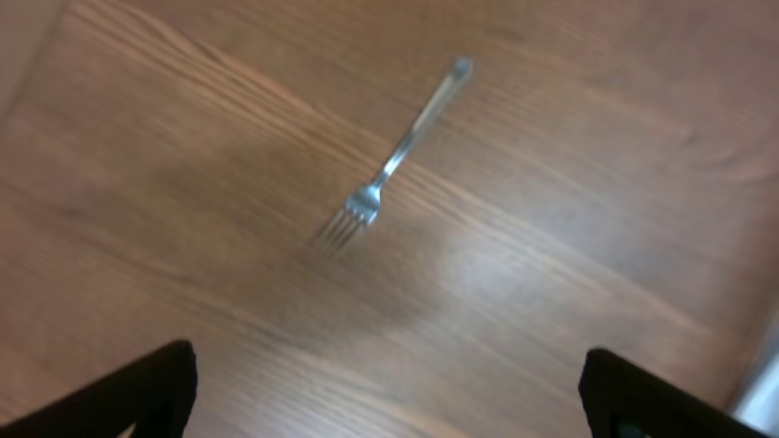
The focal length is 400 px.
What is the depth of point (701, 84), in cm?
29.6
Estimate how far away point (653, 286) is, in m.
0.29
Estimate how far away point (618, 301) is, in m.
0.29
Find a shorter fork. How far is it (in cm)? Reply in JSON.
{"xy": [353, 218], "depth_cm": 29.9}
